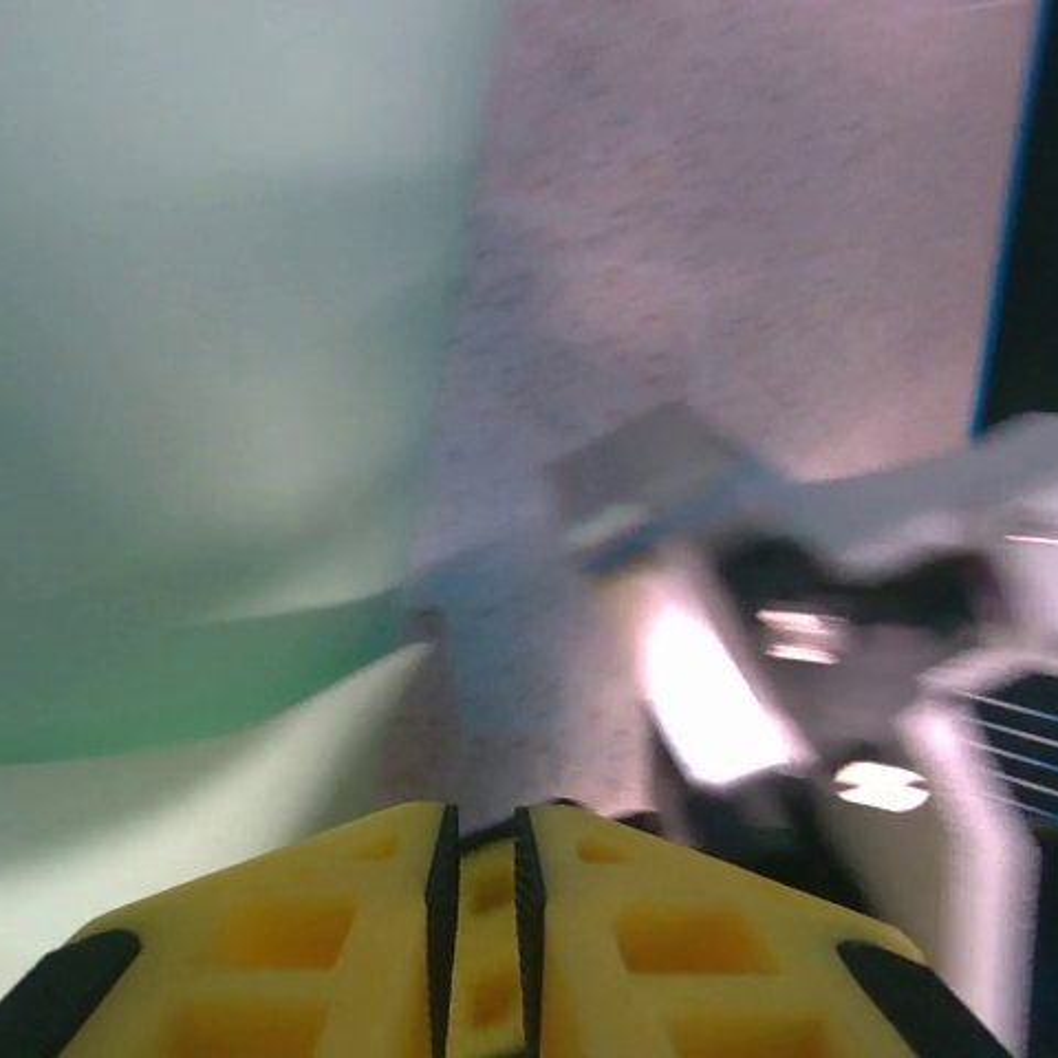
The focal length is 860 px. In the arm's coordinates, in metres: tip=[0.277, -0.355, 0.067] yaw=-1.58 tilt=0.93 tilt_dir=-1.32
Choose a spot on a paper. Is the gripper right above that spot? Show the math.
Paper: at (104, 397)
Spot straight below the gripper: (215, 712)
Error right in the picture ≈ -0.011 m
Error up in the picture ≈ 0.046 m
Picture right, in the arm's axes = (cos(yaw), sin(yaw)) = (cos(-1.58), sin(-1.58)) = (-0.009, -1.000)
Picture up, in the arm's axes = (-sin(yaw), cos(yaw)) = (1.000, -0.009)
Move = error right · picture right + error up · picture up = -0.011 · (-0.009, -1.000) + 0.046 · (1.000, -0.009) = (0.046, 0.011) m
Target = tip + move = (0.277, -0.355) + (0.046, 0.011) = (0.323, -0.344) m
Length of the move = √(0.046² + 0.011²) = 0.047 m
Lined up (within 0.02 m)? 0.047 ≥ 0.02, so no
